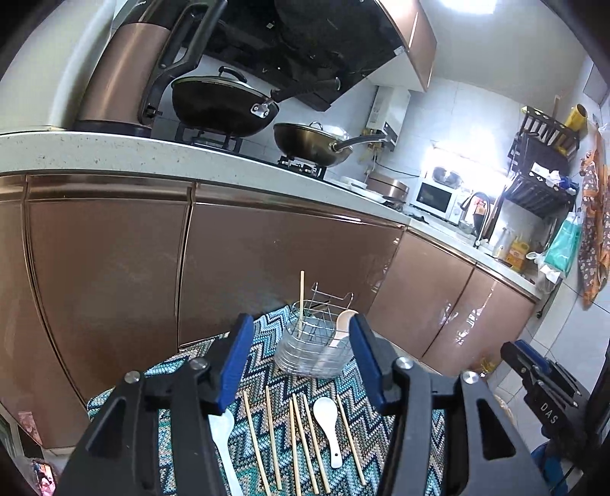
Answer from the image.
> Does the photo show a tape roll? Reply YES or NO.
NO
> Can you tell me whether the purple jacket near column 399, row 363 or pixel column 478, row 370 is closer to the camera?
no purple jacket in this image
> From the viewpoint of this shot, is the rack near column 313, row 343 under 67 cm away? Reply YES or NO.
YES
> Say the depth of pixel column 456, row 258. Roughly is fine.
103 cm
